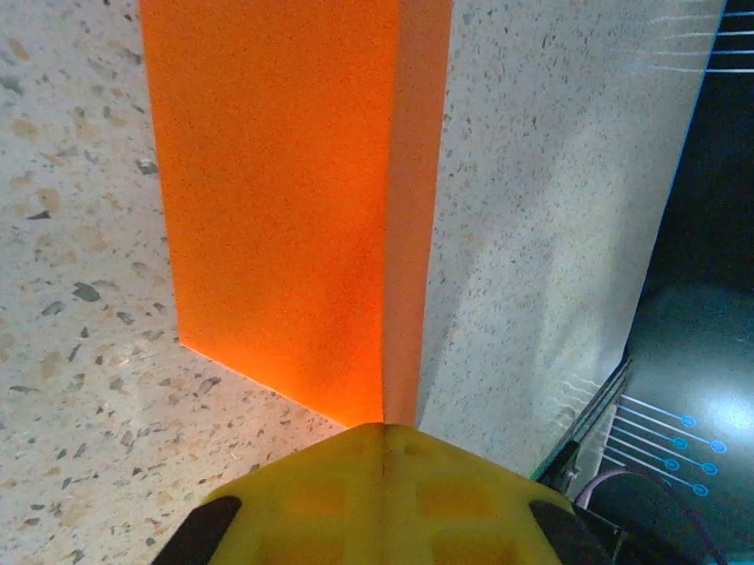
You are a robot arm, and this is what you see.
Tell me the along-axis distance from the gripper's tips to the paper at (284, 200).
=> 12 millimetres
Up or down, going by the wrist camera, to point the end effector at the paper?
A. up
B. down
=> A.
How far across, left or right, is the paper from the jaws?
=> left 18 millimetres
